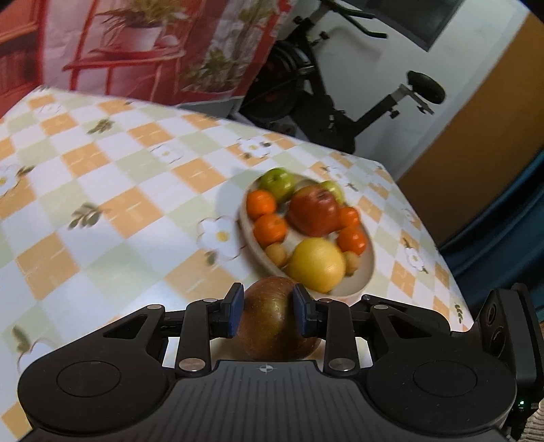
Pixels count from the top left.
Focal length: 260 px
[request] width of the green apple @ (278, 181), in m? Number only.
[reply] 0.04
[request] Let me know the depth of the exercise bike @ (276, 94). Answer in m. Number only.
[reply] 1.24
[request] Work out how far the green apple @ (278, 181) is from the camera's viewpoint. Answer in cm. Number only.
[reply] 31
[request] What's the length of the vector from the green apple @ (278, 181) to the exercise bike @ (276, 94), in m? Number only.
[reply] 1.15
